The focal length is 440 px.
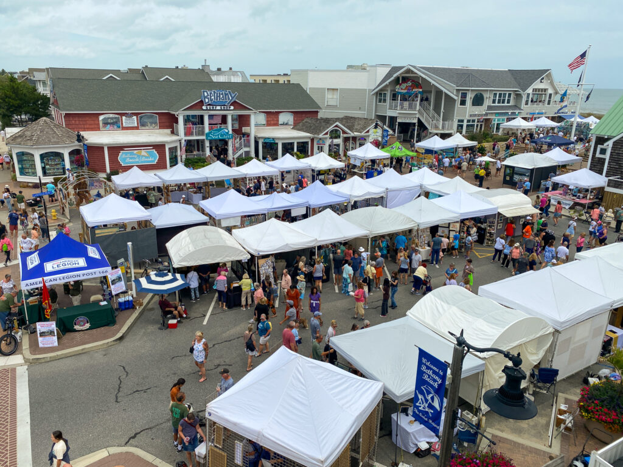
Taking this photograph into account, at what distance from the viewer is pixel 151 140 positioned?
102 ft

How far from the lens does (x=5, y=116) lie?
51906 mm

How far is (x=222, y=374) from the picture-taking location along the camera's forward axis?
361 inches

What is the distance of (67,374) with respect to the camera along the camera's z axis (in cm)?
1106

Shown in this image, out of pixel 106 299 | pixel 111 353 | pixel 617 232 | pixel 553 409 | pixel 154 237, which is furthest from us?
pixel 617 232

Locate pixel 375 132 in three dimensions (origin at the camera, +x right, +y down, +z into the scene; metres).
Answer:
(5.78, -9.06, 39.75)

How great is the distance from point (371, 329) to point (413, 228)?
10020 millimetres

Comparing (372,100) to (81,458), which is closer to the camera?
(81,458)

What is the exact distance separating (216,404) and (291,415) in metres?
1.33

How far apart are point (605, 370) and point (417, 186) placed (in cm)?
1458

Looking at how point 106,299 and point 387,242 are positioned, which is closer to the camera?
point 106,299

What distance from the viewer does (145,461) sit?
8.46 metres

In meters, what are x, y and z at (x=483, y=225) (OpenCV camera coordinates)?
(8.09, -0.36, 20.73)

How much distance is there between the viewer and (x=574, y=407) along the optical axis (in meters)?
10.3

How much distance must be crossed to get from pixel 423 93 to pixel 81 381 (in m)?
45.9

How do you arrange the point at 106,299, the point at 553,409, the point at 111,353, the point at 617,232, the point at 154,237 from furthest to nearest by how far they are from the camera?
1. the point at 617,232
2. the point at 154,237
3. the point at 106,299
4. the point at 111,353
5. the point at 553,409

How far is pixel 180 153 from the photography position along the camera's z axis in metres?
33.7

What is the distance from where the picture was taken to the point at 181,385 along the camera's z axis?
8711 millimetres

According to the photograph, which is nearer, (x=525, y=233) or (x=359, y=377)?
(x=359, y=377)

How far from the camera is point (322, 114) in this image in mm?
55375

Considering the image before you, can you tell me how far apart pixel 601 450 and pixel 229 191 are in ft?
50.5

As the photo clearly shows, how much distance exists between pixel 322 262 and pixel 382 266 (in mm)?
2824

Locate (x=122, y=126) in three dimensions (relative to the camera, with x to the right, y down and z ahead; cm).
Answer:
(-1446, -822, 3381)
